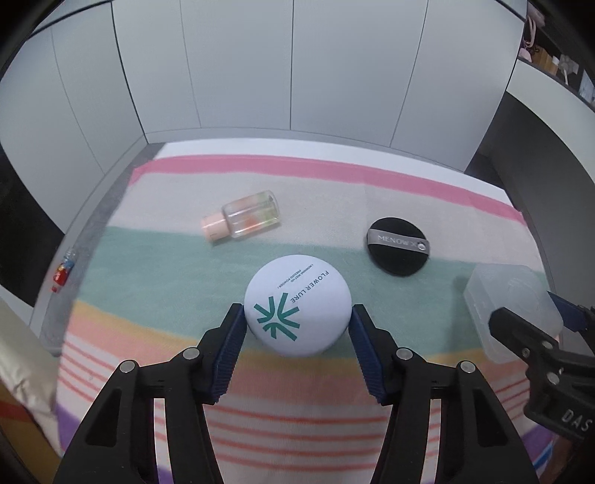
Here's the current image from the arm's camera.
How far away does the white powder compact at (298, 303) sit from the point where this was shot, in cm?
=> About 10.5 cm.
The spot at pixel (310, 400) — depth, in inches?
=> About 4.5 in.
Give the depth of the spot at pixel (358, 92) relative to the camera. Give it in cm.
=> About 71.7 cm.
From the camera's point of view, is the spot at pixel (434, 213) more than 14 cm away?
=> Yes.
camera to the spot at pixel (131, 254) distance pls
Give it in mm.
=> About 161 mm.
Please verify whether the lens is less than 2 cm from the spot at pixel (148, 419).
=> No.
